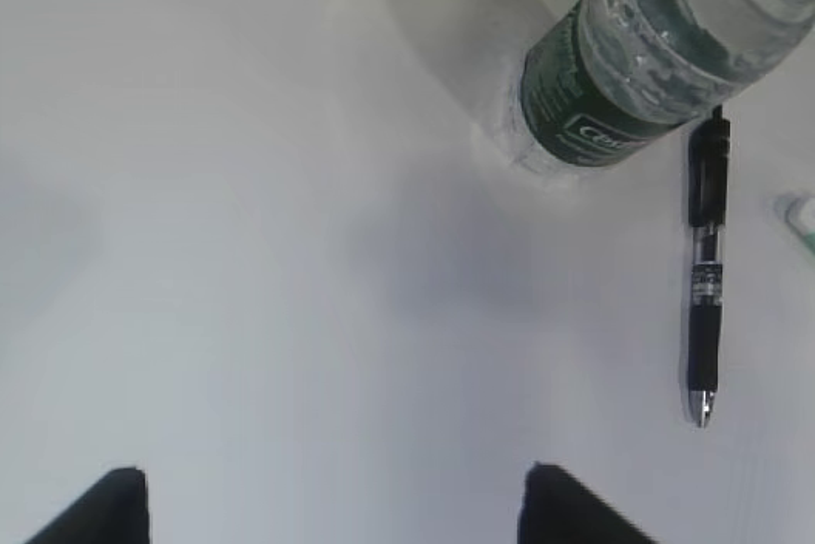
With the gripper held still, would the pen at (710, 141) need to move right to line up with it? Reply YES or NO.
NO
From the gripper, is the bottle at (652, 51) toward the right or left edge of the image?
right
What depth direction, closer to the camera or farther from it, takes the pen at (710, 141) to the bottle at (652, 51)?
closer
